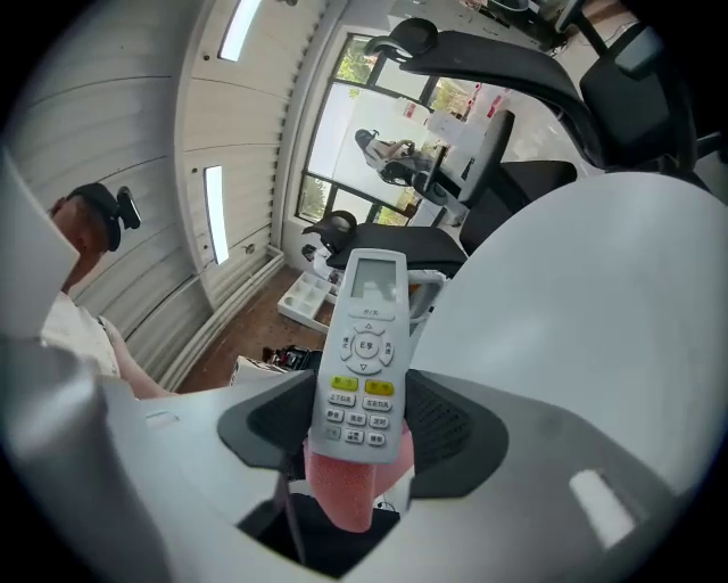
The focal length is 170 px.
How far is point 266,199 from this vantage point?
277.0 centimetres

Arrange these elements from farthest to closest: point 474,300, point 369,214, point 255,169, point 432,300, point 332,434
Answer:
point 369,214
point 255,169
point 432,300
point 474,300
point 332,434

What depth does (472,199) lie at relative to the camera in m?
0.31

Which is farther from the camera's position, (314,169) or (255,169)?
(314,169)

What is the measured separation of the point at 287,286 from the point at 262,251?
97.4 centimetres

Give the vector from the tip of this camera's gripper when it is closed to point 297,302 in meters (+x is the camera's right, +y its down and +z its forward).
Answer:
(-1.199, 0.218, 2.942)

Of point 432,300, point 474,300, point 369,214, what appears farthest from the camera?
point 369,214

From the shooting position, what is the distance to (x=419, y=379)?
7.5cm

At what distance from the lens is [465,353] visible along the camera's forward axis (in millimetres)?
226

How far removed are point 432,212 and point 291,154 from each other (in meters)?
2.60

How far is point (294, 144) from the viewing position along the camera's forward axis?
7.549ft

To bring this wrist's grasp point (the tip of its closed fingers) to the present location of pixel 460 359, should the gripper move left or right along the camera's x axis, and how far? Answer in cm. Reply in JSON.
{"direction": "right", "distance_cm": 15.7}

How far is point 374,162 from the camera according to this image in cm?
162.9

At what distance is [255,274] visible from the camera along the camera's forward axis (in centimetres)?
296.1

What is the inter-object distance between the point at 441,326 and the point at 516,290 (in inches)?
6.40

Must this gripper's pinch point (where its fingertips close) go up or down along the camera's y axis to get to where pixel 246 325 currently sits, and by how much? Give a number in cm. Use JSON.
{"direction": "down", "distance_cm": 58.4}

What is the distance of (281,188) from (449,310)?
3.52 m

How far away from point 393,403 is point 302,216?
13.038 ft

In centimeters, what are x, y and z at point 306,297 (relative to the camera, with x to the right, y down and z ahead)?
(-107.8, 19.4, 319.7)

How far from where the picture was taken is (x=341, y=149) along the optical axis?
250.3cm

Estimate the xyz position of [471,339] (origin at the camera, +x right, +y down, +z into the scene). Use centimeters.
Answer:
(16.5, 7.9, 22.8)

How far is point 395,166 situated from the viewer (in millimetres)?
1578

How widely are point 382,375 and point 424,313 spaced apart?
1.07m

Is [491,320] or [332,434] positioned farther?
[491,320]

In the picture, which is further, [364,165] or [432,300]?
[364,165]

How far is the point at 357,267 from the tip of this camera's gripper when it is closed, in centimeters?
6.7

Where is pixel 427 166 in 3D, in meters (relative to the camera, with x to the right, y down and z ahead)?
(0.668, -1.251, 1.495)
